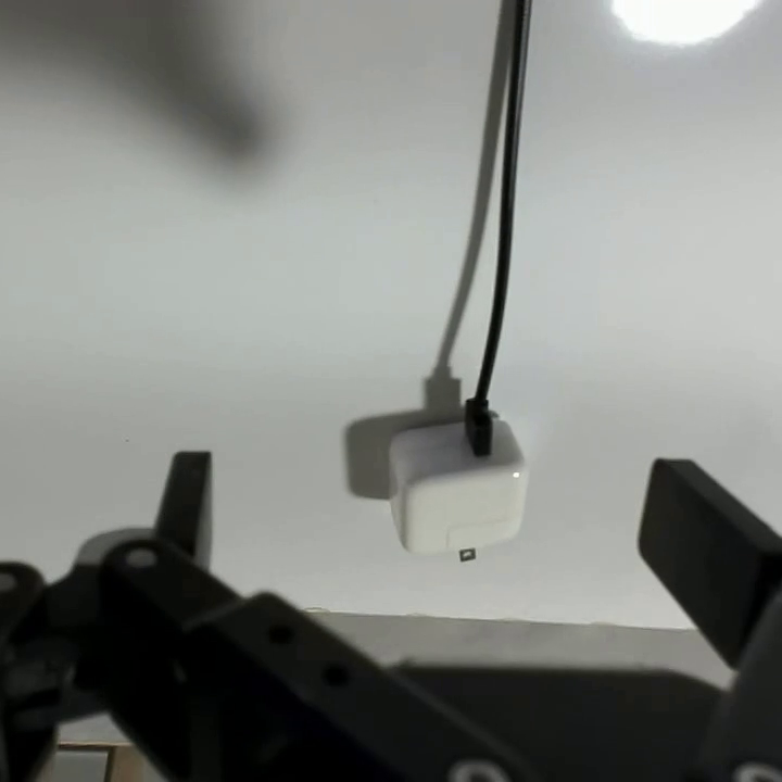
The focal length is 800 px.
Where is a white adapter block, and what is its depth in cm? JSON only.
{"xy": [457, 490], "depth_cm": 28.2}
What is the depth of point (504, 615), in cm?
40.1
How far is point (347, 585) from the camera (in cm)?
36.7
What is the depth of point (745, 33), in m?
0.208
